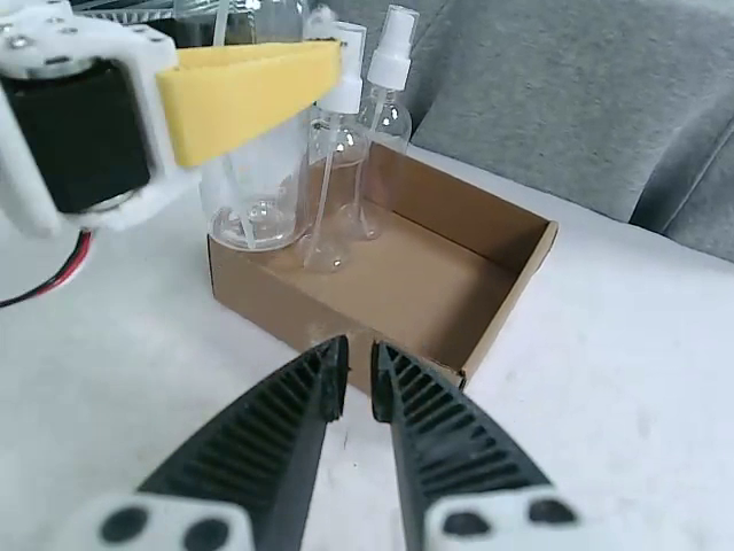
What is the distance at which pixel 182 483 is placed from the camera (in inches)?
3.33

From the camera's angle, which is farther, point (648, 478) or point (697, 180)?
point (697, 180)

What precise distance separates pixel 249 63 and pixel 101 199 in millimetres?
47

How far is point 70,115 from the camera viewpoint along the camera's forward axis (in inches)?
4.08

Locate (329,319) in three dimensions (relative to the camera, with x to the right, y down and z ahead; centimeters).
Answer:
(-2.5, 2.2, 26.2)

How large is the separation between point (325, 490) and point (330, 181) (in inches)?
6.62

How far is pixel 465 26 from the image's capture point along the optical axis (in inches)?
15.71

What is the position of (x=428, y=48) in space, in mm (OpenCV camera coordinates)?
(41, -186, 425)

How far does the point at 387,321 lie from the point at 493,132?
0.706 ft

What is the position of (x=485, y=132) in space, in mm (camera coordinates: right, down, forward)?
(93, -123, 447)

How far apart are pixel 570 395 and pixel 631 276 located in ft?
0.507

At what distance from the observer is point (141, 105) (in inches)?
4.45

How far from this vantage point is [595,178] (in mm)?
428

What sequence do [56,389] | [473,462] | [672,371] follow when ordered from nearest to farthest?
[473,462]
[56,389]
[672,371]

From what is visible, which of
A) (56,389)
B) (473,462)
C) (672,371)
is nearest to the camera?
(473,462)

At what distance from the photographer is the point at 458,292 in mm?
357

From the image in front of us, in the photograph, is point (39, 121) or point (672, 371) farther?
point (672, 371)

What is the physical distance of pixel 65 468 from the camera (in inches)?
8.70

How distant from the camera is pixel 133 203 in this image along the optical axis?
12.2cm

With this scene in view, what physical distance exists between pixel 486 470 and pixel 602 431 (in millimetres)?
245

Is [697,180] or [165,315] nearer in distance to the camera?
[165,315]

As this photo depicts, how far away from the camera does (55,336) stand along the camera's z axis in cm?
26.6

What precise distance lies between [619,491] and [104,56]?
0.963 ft
